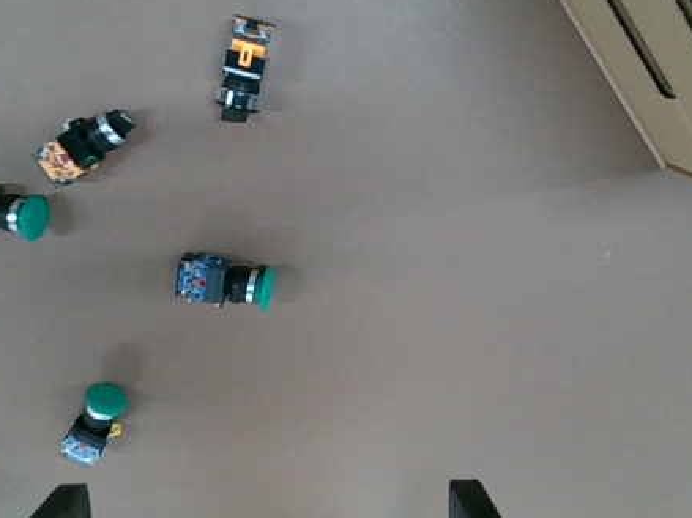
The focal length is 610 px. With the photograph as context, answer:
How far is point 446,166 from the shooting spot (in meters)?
0.505

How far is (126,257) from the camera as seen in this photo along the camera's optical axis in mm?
521

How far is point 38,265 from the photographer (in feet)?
1.706

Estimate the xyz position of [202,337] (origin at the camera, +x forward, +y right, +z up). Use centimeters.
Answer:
(54.8, -13.1, -7.2)

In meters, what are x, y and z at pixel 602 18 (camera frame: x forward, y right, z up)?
(0.421, 0.172, 0.162)

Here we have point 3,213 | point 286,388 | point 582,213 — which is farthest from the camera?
point 286,388

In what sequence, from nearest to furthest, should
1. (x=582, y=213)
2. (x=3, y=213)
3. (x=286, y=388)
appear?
(x=3, y=213), (x=582, y=213), (x=286, y=388)

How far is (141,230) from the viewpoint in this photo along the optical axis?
51.3cm

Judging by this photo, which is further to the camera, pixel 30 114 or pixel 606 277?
pixel 606 277

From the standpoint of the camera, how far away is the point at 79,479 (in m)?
0.598

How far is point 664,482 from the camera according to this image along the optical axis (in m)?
0.618

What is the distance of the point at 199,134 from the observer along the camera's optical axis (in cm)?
48.8

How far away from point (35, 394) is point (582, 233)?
52.1 centimetres

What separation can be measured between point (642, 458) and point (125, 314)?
51.6 centimetres

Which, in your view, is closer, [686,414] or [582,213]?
[582,213]

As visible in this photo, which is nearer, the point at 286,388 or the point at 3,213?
the point at 3,213

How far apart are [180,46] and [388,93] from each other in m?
0.165

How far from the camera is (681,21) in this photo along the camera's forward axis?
335 mm

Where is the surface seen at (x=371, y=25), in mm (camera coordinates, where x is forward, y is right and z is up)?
(466, 19, 177)

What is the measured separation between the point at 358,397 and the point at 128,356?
218 mm

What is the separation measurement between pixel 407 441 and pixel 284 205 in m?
0.262

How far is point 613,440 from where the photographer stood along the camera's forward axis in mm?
599

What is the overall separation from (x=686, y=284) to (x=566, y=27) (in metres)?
0.248
